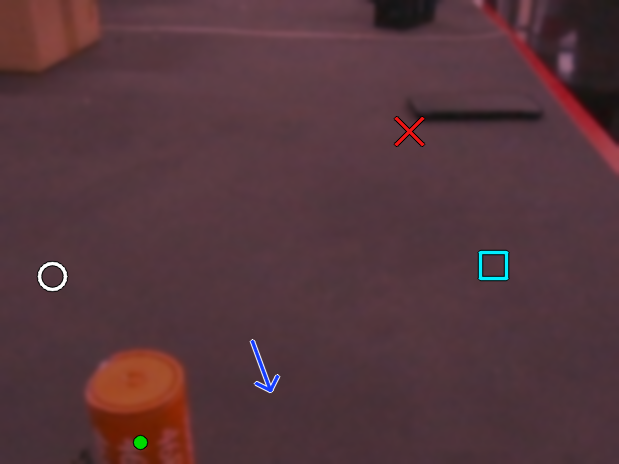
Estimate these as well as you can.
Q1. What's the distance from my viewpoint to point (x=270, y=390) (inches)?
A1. 18.6

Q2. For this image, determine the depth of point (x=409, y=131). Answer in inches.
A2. 37.9

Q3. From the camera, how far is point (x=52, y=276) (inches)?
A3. 24.0

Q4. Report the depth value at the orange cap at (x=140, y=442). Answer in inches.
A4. 13.2

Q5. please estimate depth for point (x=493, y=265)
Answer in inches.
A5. 25.2

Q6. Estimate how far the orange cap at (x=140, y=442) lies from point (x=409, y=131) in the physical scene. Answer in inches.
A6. 27.3

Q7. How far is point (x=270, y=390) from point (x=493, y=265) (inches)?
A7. 10.0

